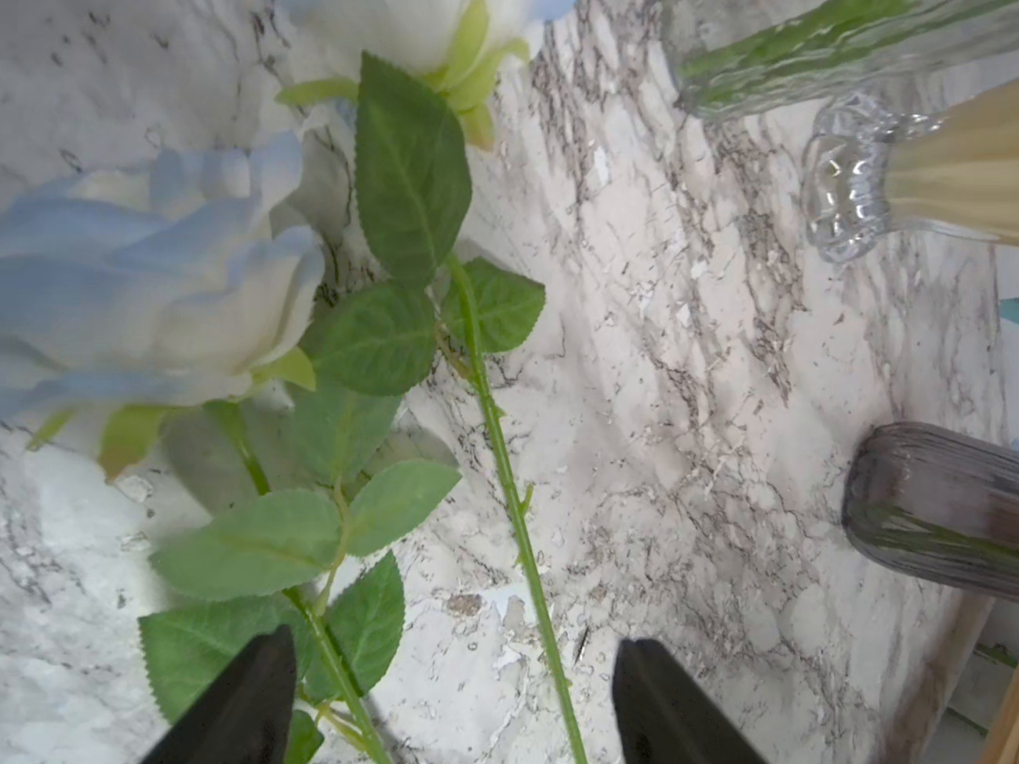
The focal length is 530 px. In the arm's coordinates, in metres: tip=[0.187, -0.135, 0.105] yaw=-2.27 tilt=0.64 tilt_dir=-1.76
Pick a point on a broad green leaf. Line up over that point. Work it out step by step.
Broad green leaf: at (411, 149)
Where the gripper would land: (322, 511)
Offset right in the picture ≈ 0.013 m
Offset up in the picture ≈ 0.090 m
Picture right, in the arm's axes = (cos(yaw), sin(yaw)) = (cos(-2.27), sin(-2.27)) = (-0.644, -0.765)
Picture up, in the arm's axes = (-sin(yaw), cos(yaw)) = (0.765, -0.644)
Move = offset right × picture right + offset up × picture up = 0.013 × (-0.644, -0.765) + 0.090 × (0.765, -0.644) = (0.060, -0.068) m
Target = tip + move = (0.187, -0.135) + (0.060, -0.068) = (0.247, -0.203) m
Length of the move = √(0.060² + (-0.068)²) = 0.091 m
Lined up before moving (within 0.02 m)? 0.091 ≥ 0.02, so no
